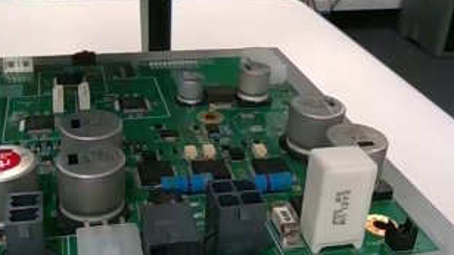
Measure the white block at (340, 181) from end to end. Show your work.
Real size ≈ 2.4 cm
Edge pixels: (332, 244), (345, 148)
Size in the image = √((345 − 332)² + (244 − 148)²) = 97 px
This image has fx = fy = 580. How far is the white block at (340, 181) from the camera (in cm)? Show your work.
Depth = focal length × real size ÷ size in the image = 580 × 2.4 ÷ 97 = 14.4 cm
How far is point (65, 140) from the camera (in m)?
0.166
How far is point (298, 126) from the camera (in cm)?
18.6
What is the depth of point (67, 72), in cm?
24.5
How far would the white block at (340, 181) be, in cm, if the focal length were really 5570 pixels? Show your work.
Depth = focal length × real size ÷ size in the image = 5570 × 2.4 ÷ 97 = 137.8 cm
